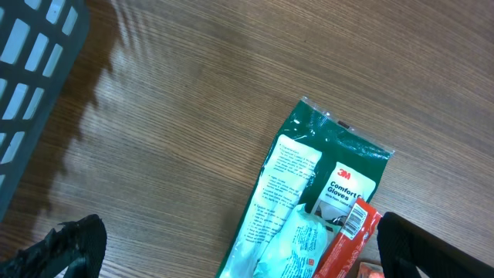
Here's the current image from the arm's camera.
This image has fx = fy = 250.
Operator: Can you tell me the distance from the gripper's fingers to the green package? Round it. Don't use digits.
Robot: twenty centimetres
